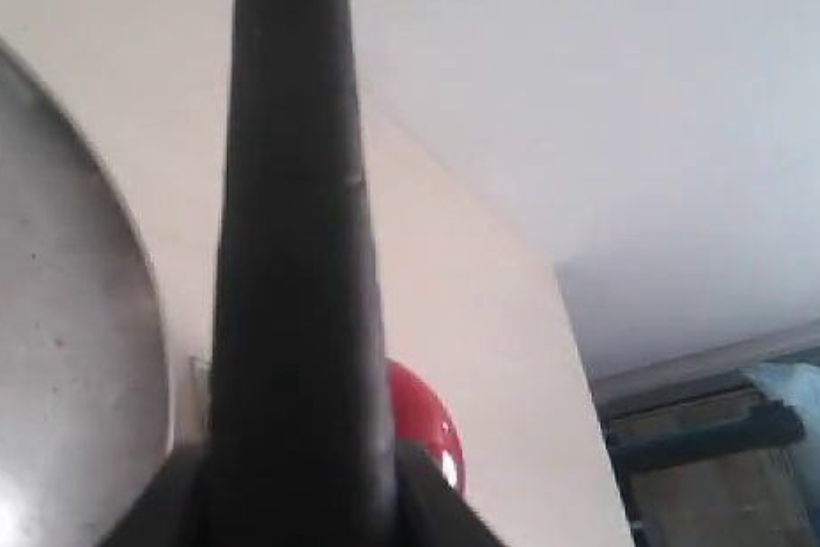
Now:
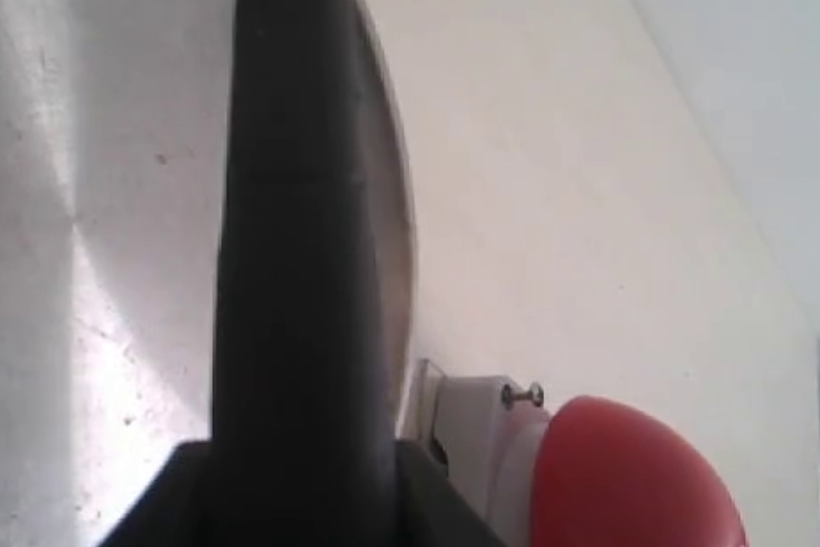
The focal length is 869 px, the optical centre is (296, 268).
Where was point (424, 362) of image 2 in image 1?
[190, 359]
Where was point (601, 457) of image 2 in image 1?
hidden
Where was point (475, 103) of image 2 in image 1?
[185, 151]
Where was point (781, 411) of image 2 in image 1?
[534, 336]
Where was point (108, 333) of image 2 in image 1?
out of view
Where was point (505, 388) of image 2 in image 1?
hidden
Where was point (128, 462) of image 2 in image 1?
out of view
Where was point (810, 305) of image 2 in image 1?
[538, 245]
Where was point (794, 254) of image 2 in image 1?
[509, 206]
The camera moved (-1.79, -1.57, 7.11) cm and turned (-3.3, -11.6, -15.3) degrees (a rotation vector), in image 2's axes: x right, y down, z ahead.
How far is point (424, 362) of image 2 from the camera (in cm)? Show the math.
Same point in image 1: (190, 359)
Lens distortion: small
Corrected for the turn = (190, 359) rotated by (3.3, 11.6, 15.3) degrees = (351, 301)
Parallax in x = 351 - 424 = -73 px
Pixels from centre = 351 - 296 = 55 px
Depth = (focal length * move right - pixels from centre * move ahead) / parallax = (869 * (-1.79) - 55 * 7.11) / (-73) = (-1555.51 - 391.05) / (-73) = -1946.56 / (-73) = 26.7 cm
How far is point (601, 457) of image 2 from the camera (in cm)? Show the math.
Same point in image 1: hidden, so can't triangulate
Estimated depth ~ 23.9 cm
